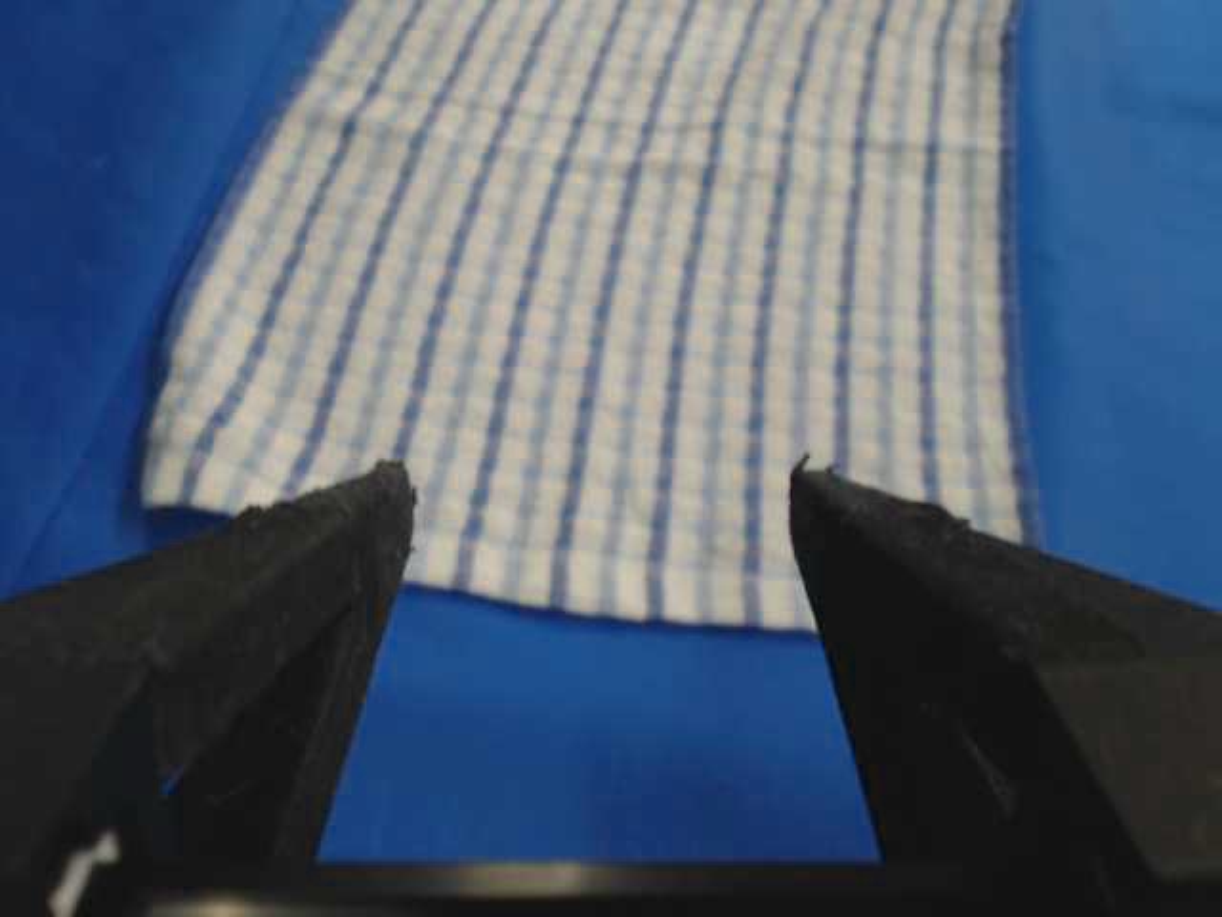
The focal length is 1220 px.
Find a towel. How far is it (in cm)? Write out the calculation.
Location: (587, 258)
Edge pixels: (174, 314), (1014, 314)
Size in pixels = 1014 - 174 = 840 px
Physical size ≈ 27.0 cm
Distance = focal length * physical size / size in pixels = 1220 * 27.0 / 840 = 39.2 cm
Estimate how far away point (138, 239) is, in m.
0.402
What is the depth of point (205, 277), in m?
0.391
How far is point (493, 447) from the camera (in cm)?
35.6
